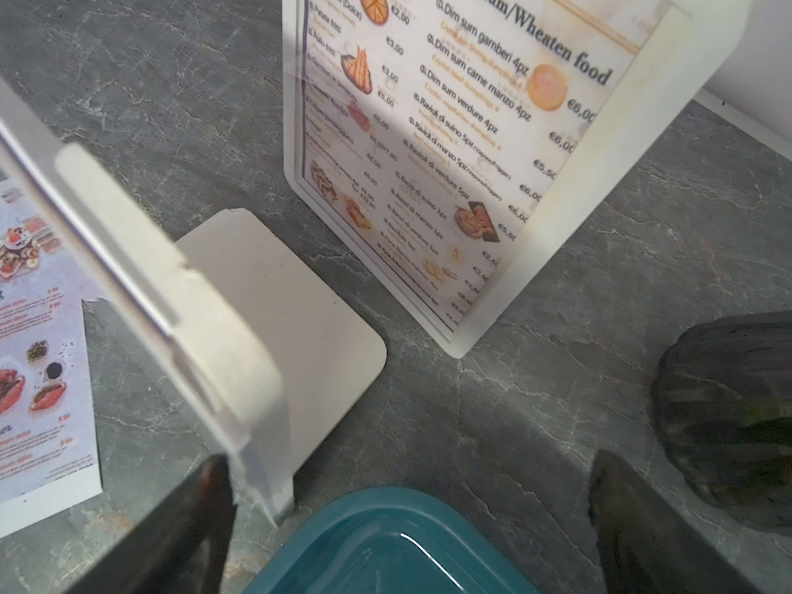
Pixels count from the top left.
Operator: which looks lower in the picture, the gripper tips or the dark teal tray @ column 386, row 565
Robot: the dark teal tray @ column 386, row 565
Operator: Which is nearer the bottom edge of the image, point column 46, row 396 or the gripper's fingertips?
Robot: the gripper's fingertips
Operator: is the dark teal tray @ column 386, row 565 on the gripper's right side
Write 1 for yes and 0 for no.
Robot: 0
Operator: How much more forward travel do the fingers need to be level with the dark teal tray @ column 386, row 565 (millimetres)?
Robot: ~68 millimetres
